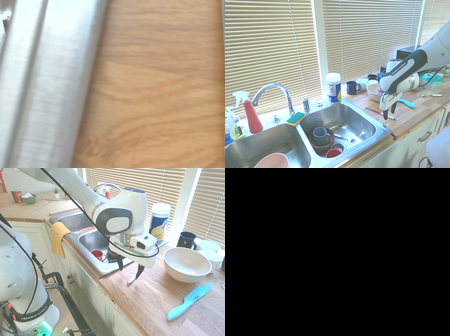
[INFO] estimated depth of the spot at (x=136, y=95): 0.175 m
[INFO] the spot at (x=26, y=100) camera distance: 0.165 m
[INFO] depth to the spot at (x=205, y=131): 0.171 m
